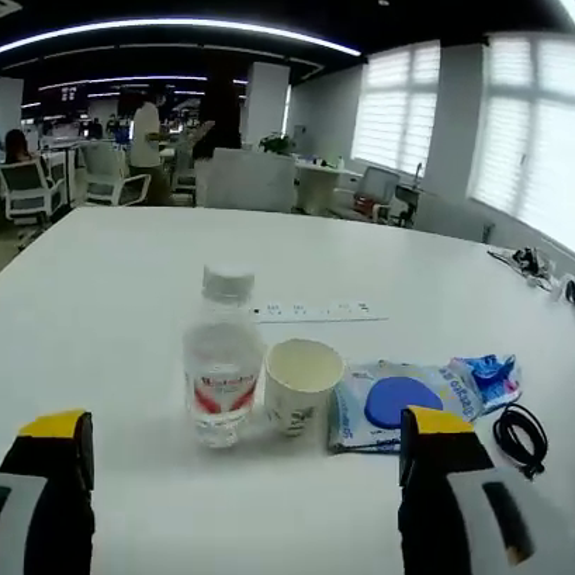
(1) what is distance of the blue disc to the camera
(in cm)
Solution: about 30.3cm
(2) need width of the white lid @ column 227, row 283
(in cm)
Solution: about 2.1cm
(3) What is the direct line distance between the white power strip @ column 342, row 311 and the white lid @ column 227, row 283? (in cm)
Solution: about 35.5cm
